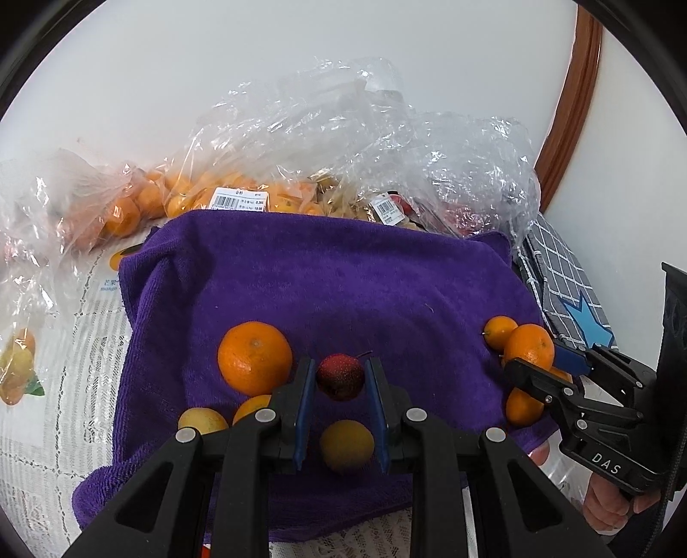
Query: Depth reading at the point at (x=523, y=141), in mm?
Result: ~209 millimetres
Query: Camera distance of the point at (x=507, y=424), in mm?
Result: ~149 millimetres
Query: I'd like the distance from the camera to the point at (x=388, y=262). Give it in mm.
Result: ~248 millimetres
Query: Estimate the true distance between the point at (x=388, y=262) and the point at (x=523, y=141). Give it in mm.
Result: ~224 millimetres
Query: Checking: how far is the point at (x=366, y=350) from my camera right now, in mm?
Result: ~175 millimetres
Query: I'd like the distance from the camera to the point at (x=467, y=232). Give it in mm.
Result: ~305 millimetres
